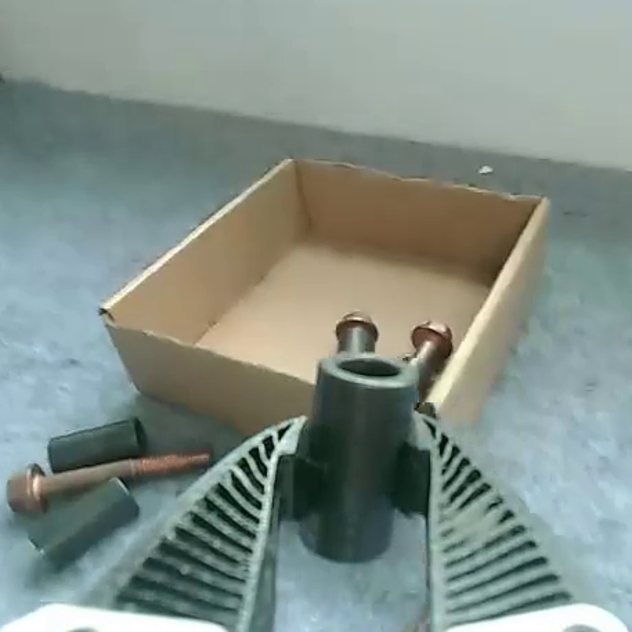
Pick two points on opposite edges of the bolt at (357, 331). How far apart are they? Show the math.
True span ≈ 2.0 cm
Endpoints: (335, 331), (378, 331)
Span in pixels = 378 − 335 = 43 px
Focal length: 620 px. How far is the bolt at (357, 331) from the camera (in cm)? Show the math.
Depth = focal length × true span / span in pixels = 620 × 2.0 / 43 = 28.8 cm
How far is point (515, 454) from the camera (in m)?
0.254
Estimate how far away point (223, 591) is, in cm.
8.2
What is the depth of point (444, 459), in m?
0.109
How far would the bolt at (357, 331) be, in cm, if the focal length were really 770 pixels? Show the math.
Depth = focal length × true span / span in pixels = 770 × 2.0 / 43 = 35.8 cm
